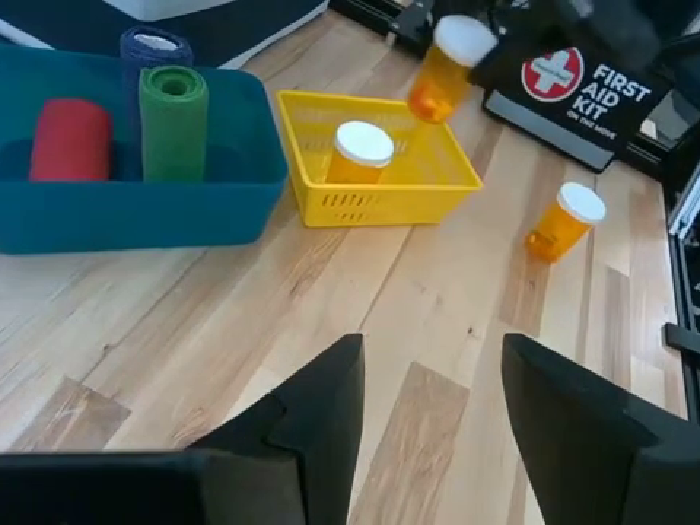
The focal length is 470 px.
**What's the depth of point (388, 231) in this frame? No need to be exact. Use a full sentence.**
The depth of point (388, 231) is 41 centimeters.

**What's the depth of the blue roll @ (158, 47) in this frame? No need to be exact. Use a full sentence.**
The depth of the blue roll @ (158, 47) is 30 centimeters.

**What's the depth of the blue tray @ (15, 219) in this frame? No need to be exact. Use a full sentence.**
The depth of the blue tray @ (15, 219) is 28 centimeters.

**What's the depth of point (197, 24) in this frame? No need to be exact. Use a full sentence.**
The depth of point (197, 24) is 38 centimeters.

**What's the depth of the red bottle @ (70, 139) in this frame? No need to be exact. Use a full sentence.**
The depth of the red bottle @ (70, 139) is 33 centimeters.

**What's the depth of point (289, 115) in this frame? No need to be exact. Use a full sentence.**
The depth of point (289, 115) is 41 centimeters.

